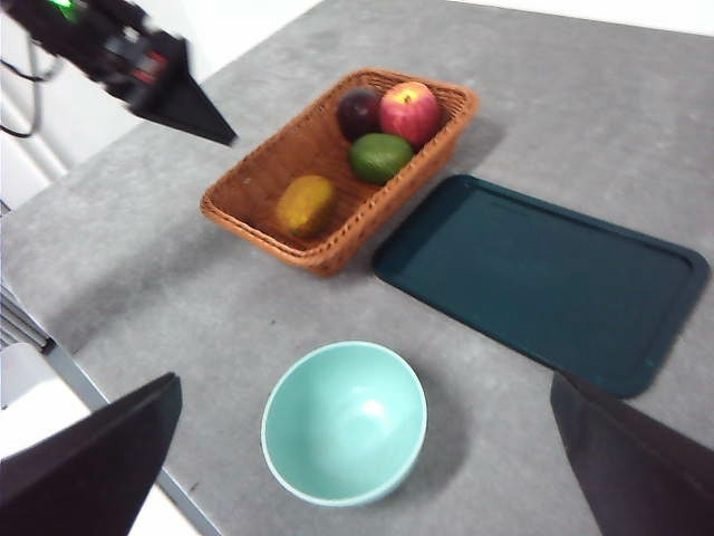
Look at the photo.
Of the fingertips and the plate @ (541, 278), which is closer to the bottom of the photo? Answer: the fingertips
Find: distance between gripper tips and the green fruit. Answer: 43.5 cm
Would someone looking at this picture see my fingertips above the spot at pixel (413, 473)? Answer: yes
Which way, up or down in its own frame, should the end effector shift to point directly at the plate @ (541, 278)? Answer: down
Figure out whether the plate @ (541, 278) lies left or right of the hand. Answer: right
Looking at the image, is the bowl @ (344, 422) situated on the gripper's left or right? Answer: left
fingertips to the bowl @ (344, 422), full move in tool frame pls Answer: 1.8 cm to the left / 19.8 cm down / 23.6 cm forward
